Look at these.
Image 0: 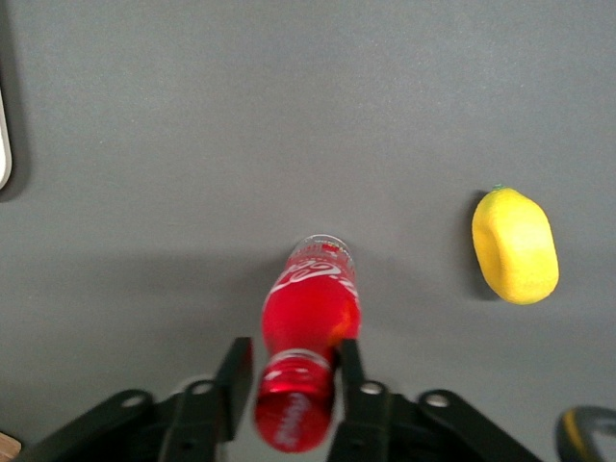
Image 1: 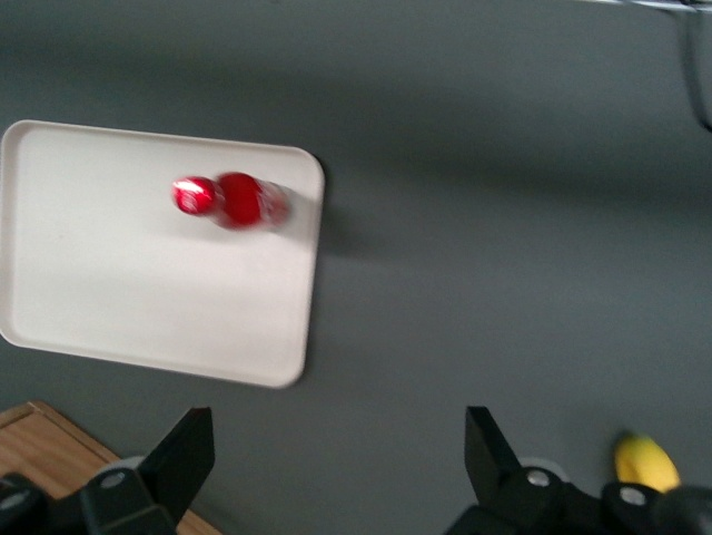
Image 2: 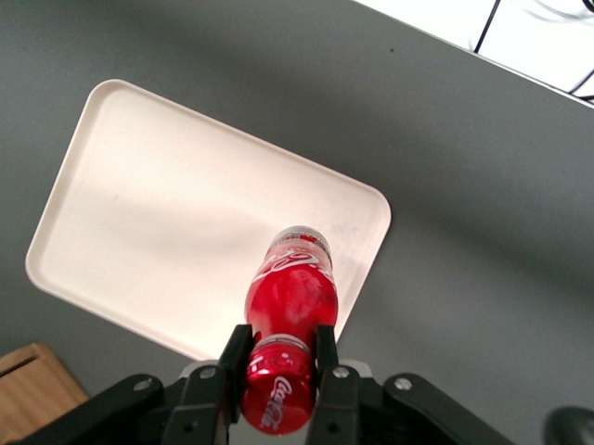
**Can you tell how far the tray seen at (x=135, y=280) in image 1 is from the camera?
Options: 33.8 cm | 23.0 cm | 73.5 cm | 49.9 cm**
49.9 cm

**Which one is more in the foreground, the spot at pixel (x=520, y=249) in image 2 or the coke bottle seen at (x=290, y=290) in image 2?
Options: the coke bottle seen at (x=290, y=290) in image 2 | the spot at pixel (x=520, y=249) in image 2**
the coke bottle seen at (x=290, y=290) in image 2

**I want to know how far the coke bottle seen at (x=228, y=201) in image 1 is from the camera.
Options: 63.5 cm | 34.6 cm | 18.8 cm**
34.6 cm

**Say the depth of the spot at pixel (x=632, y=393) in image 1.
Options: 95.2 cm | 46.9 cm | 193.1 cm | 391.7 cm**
46.9 cm

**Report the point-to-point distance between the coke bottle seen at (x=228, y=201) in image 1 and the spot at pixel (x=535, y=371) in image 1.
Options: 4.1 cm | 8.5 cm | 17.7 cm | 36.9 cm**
36.9 cm

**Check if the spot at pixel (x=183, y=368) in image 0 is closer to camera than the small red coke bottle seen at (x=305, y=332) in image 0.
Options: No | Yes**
No

